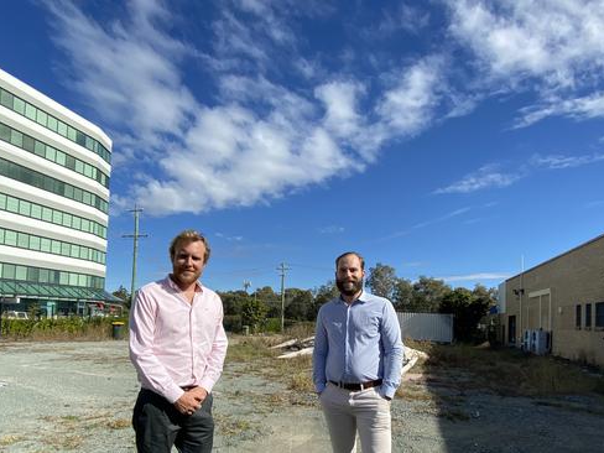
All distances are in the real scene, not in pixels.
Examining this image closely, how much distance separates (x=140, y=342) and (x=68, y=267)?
54263mm

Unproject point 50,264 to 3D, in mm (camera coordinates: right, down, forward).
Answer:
(-22047, 3308, 51361)

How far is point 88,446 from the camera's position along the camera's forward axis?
6.78 metres

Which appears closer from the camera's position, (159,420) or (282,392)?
(159,420)

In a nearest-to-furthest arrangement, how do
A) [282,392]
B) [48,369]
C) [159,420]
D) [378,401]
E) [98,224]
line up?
[159,420], [378,401], [282,392], [48,369], [98,224]

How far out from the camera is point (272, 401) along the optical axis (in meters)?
10.6

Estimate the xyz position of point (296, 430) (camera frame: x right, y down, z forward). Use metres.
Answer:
(-0.08, 2.79, 8.07)

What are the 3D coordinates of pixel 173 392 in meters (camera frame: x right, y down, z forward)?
(-0.73, 0.95, 3.34)

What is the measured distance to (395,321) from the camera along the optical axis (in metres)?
4.25

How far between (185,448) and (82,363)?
1547 cm

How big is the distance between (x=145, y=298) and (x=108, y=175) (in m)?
61.8

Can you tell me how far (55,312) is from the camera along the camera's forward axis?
1907 inches

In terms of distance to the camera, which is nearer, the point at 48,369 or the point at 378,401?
the point at 378,401

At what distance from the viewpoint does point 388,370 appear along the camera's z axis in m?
4.15

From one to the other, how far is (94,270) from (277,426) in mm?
53219

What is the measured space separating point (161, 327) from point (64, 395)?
8.52 metres

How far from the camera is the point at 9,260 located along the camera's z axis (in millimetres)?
46665

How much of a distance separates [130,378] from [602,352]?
17.1 m

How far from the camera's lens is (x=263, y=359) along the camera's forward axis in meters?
20.8

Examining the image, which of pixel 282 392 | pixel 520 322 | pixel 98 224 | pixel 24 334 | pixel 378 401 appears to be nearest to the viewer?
pixel 378 401

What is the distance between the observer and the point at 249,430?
7.93m

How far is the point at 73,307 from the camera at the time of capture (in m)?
52.2

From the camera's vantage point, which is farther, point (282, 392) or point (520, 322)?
point (520, 322)
